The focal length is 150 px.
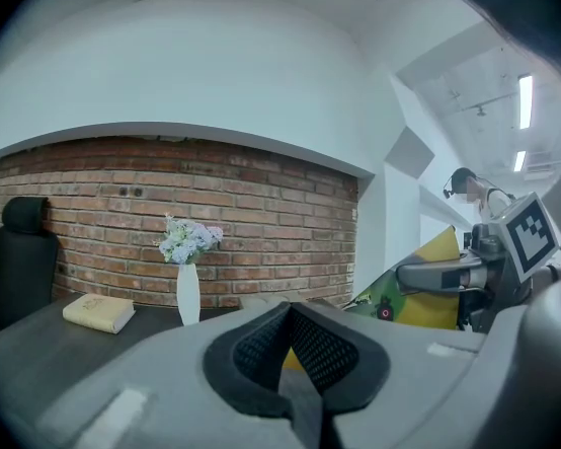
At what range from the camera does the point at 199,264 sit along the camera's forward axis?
1.820ft

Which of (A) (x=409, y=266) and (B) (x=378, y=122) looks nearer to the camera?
(A) (x=409, y=266)

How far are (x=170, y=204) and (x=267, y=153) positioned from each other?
1.515 ft

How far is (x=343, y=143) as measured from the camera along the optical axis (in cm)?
64.1

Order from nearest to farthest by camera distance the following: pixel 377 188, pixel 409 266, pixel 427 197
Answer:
pixel 409 266
pixel 377 188
pixel 427 197

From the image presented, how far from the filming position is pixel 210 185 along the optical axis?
1.901 ft

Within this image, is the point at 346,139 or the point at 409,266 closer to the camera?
the point at 409,266

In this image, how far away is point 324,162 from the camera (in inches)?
26.39

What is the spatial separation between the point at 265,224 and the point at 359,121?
0.764 m

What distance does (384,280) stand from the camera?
166 millimetres

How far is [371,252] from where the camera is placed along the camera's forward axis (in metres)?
0.722

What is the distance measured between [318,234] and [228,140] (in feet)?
1.897

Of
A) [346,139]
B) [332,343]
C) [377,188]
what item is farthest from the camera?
[377,188]

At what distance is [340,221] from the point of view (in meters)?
0.789

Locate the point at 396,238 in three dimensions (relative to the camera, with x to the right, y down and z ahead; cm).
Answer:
(60.2, 7.2, 67.3)

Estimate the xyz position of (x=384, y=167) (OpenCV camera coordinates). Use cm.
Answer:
(53.0, -29.6, 66.5)

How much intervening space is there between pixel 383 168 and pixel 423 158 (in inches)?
13.35

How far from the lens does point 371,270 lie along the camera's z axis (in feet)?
2.323

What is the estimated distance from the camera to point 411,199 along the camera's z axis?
74.7 centimetres

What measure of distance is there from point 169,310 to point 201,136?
0.677m

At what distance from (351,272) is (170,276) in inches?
35.27

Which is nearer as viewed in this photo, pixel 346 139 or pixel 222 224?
pixel 222 224

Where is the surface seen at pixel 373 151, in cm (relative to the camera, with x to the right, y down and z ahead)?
(50.2, -40.5, 71.2)
